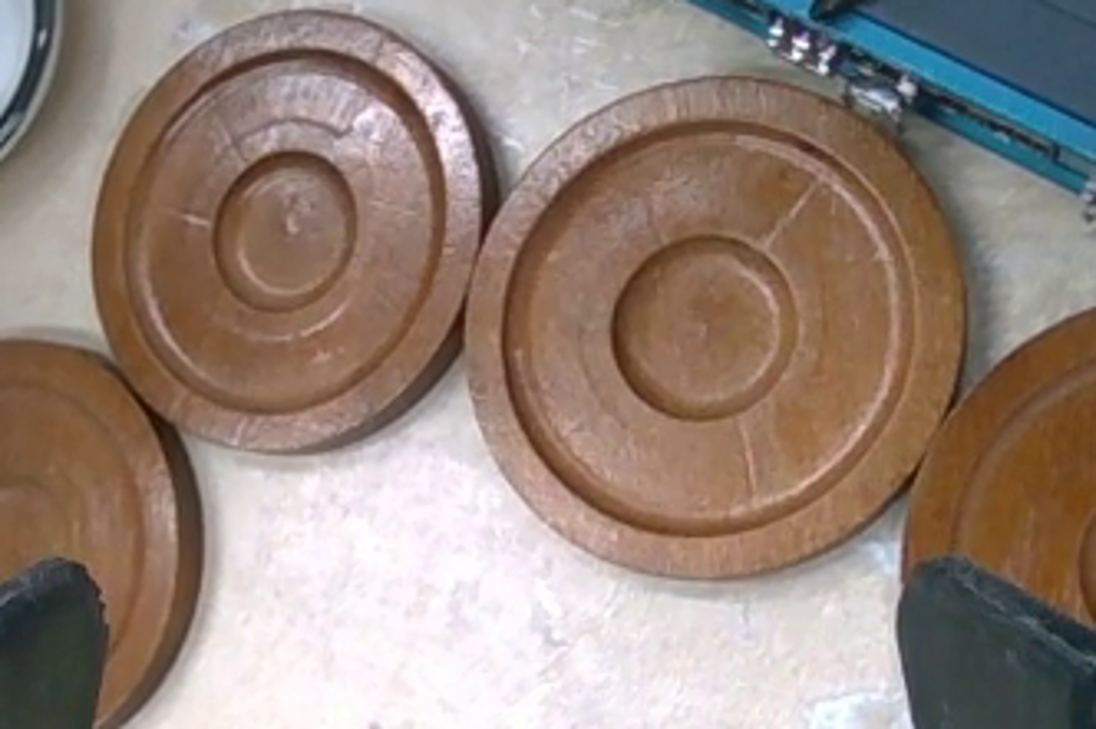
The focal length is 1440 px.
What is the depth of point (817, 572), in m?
0.30
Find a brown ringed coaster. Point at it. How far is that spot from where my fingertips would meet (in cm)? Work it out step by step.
Where the fingertips would meet: at (499, 582), depth: about 15.0 cm
Brown ringed coaster: at (718, 295), depth: about 31.3 cm
Ahead = object depth - fingertip depth = 31.3 - 15.0 = 16.3 cm
Right of the fingertips: about 4.6 cm
Down from the fingertips: about -4.6 cm
Straight-line distance = sqrt(ahead^2 + right^2 + down^2) = sqrt(16.3^2 + 4.6^2 + (-4.6)^2) = 17.6 cm
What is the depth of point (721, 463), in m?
0.31
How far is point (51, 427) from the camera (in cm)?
37.0
